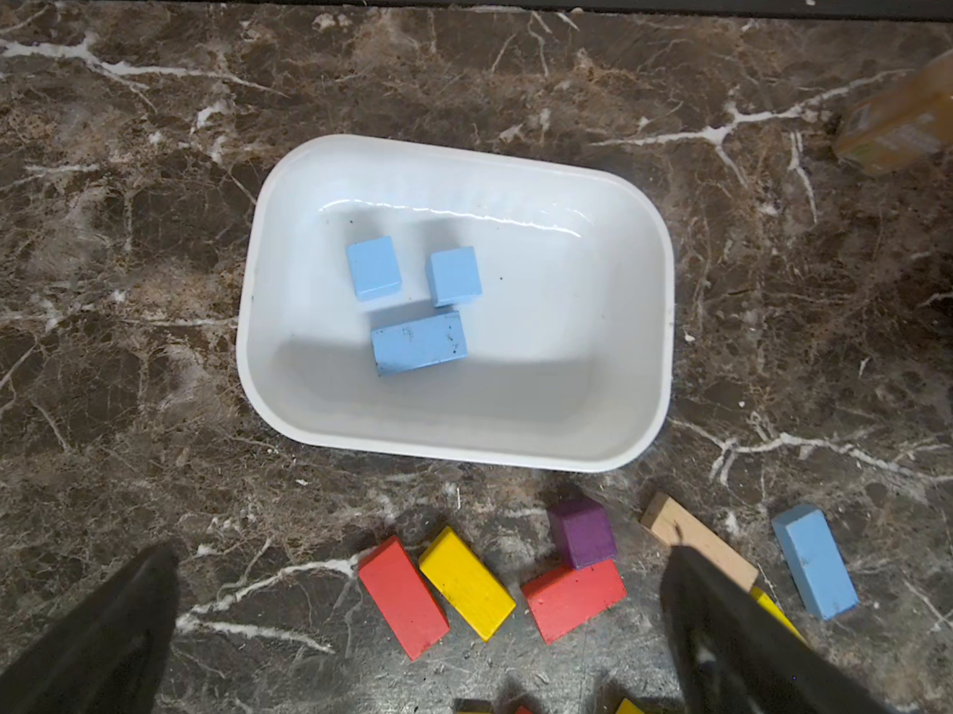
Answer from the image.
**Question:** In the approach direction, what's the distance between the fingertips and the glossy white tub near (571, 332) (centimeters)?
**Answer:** approximately 23 cm

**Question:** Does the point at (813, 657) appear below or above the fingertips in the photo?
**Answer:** below

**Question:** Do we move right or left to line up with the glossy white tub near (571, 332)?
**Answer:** right

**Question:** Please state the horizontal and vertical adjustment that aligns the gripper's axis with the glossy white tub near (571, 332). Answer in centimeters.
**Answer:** right: 11 cm, down: 9 cm

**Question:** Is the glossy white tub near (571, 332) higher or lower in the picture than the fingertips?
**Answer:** higher

